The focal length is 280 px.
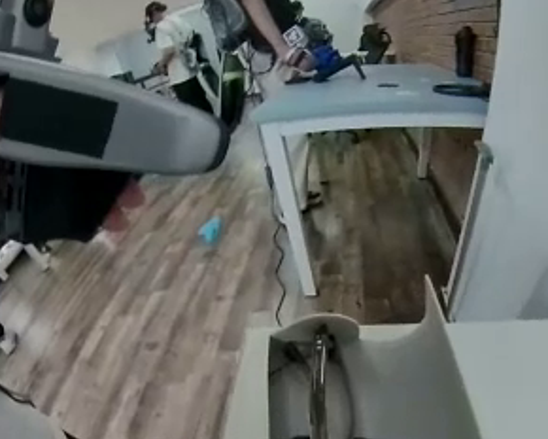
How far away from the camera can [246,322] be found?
111.3cm

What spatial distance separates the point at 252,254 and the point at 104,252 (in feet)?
3.764

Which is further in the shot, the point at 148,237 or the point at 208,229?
the point at 148,237

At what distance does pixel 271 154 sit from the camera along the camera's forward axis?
34.34 inches

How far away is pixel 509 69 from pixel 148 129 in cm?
68.5

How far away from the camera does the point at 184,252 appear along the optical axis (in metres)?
1.651

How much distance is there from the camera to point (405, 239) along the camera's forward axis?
134.4 centimetres

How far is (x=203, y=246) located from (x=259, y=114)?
100.0 centimetres

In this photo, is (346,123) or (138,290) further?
(138,290)

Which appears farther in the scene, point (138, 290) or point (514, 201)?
point (138, 290)

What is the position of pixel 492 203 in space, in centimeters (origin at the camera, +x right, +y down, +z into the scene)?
(49.9, -6.4, 55.8)

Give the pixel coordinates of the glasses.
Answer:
(318, 438)

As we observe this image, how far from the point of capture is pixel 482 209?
1.873 ft

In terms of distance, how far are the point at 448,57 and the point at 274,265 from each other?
137.6cm

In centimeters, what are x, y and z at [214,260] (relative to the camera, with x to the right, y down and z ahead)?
(-31.6, 20.6, 151.7)

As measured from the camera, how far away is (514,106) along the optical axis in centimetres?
45.0

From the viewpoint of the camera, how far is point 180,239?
1785 mm

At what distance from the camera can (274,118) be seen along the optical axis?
0.803 meters
